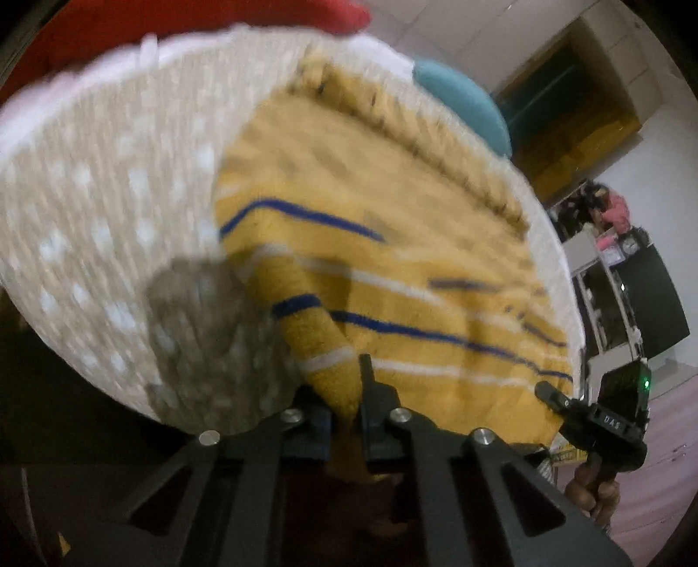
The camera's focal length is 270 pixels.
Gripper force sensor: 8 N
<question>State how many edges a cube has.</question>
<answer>A cube has twelve edges.</answer>
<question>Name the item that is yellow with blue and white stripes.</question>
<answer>a striped cloth or garment</answer>
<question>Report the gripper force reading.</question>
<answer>8 N</answer>
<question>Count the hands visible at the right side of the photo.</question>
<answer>There is one hand visible.</answer>
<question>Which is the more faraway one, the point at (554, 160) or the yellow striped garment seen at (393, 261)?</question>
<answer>point at (554, 160)</answer>
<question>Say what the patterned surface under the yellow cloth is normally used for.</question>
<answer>sleeping or resting on</answer>
